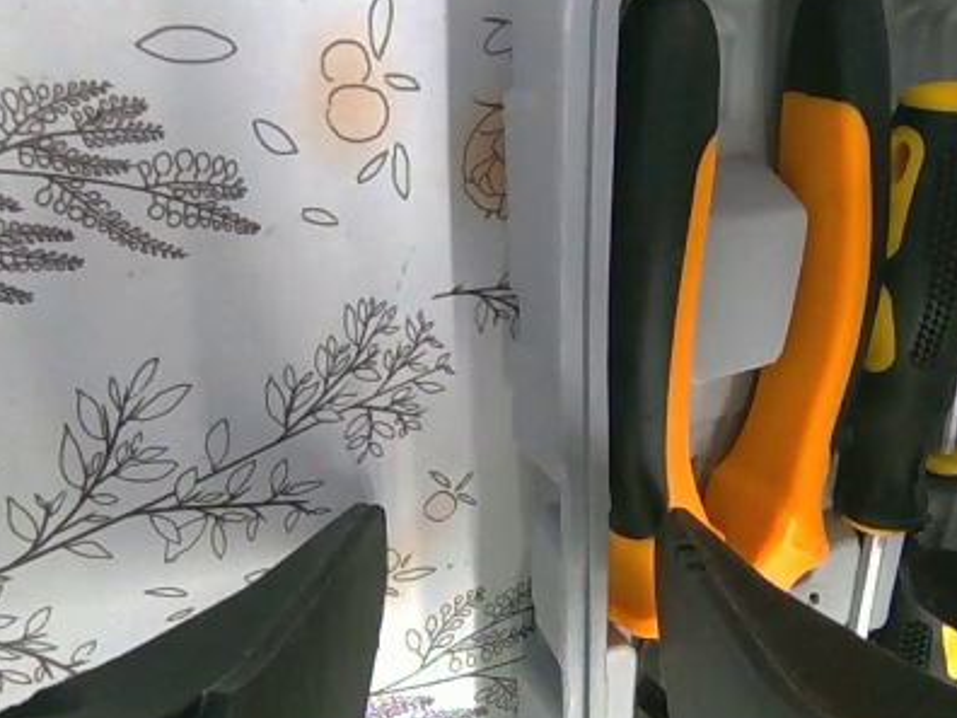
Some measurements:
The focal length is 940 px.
Is the black-and-yellow screwdriver at pixel (953, 148) less than 40 mm from where the fingers end?
(a) No
(b) Yes
a
